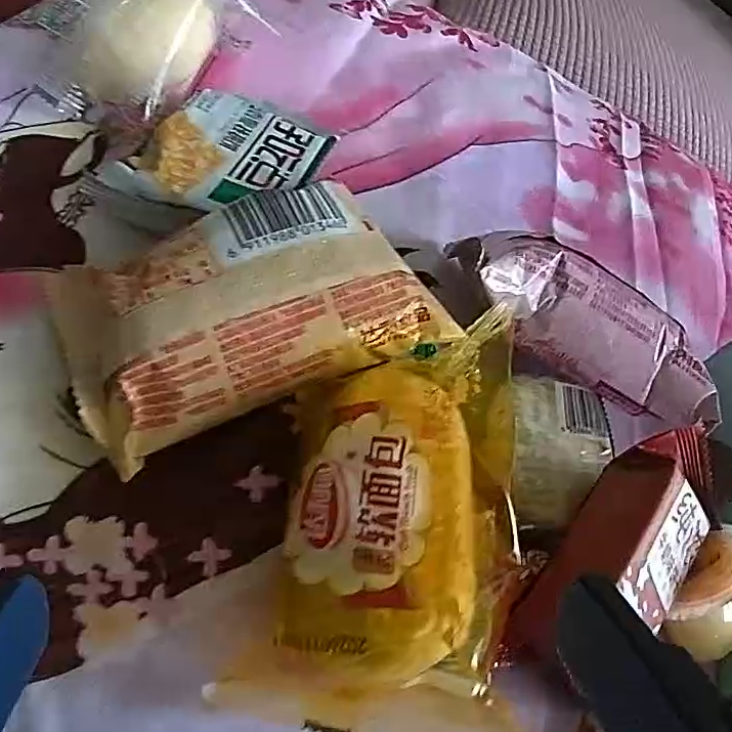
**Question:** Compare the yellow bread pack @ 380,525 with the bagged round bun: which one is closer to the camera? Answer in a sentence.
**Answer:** The yellow bread pack is nearer.

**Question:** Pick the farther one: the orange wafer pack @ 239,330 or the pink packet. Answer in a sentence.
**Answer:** I'd go with the pink packet.

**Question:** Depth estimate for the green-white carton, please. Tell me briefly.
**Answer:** About 18.9 cm.

